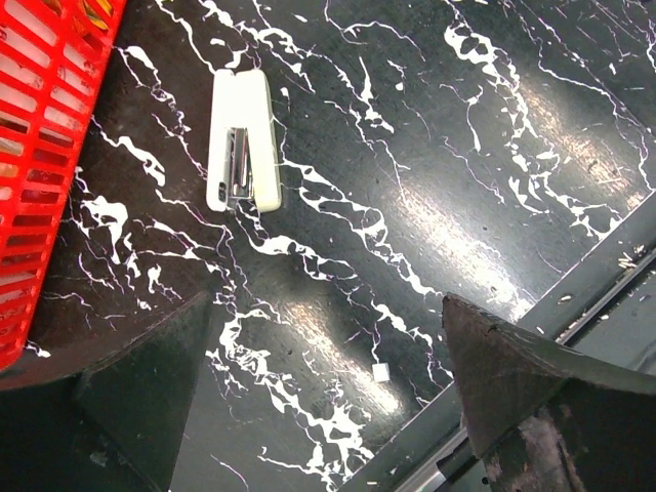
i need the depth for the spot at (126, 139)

It's roughly 32.2 centimetres from the lens.

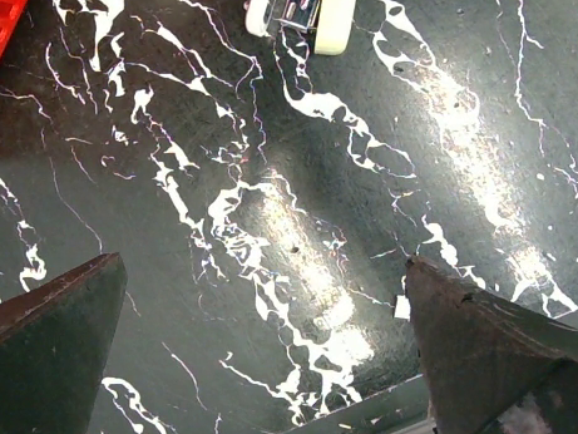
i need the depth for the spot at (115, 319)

It's roughly 14.4 centimetres from the lens.

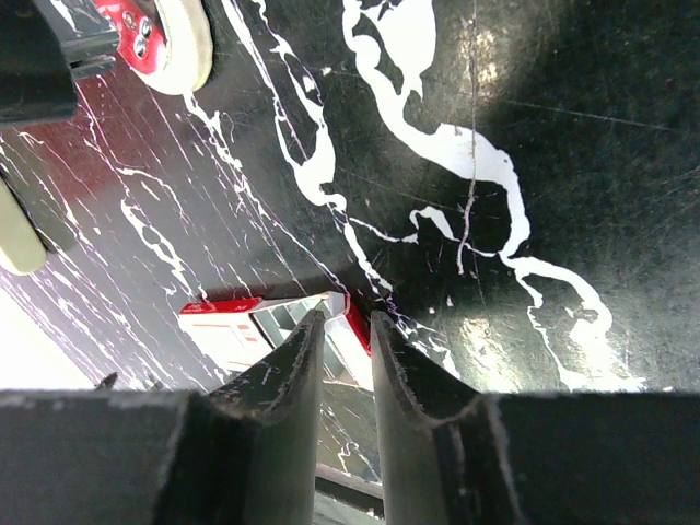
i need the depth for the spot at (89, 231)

It's roughly 26.0 centimetres from the lens.

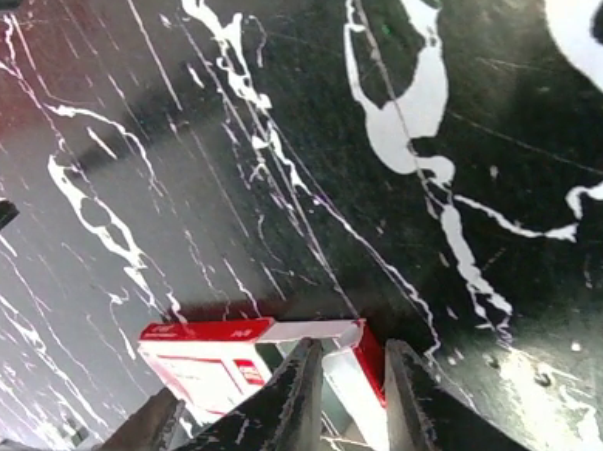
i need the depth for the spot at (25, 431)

It's roughly 51.4 centimetres from the lens.

